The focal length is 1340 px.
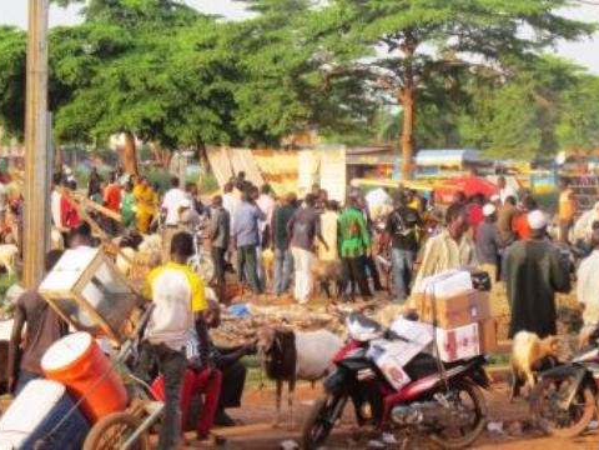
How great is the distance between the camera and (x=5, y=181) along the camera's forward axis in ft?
90.4

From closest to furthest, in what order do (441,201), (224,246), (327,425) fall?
(327,425)
(224,246)
(441,201)

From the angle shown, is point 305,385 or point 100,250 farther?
point 305,385

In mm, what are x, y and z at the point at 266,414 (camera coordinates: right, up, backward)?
(-292, -1671, -11875)

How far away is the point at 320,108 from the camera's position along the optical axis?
39808 mm

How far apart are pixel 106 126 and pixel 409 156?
877 centimetres

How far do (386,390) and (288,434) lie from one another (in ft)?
3.59

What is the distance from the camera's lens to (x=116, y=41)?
4102 centimetres

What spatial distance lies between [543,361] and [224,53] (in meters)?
28.7

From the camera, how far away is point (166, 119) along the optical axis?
38358 mm

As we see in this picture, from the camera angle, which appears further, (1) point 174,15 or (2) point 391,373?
(1) point 174,15

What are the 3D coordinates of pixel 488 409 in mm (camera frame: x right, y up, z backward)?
(1693, -1649, -11994)

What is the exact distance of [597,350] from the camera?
10.7 meters

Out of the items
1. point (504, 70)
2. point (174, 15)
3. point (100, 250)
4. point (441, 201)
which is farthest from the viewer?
point (174, 15)

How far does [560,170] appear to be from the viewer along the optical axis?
46340 millimetres

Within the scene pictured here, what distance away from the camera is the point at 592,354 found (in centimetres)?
1062

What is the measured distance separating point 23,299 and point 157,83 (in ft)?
97.2

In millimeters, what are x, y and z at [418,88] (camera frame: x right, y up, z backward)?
(3467, 3976, -39005)

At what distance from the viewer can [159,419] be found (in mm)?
8737

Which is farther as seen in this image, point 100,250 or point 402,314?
point 402,314

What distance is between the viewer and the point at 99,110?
38896 millimetres

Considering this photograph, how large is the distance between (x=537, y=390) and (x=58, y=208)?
44.8ft

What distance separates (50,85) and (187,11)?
9.64 m
